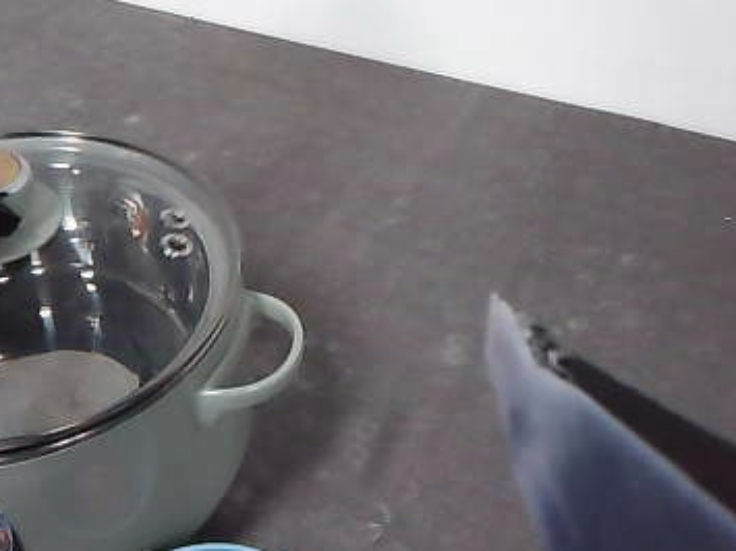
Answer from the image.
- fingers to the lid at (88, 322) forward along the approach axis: 36.0 cm
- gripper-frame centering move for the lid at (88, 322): left 8.8 cm; down 21.2 cm
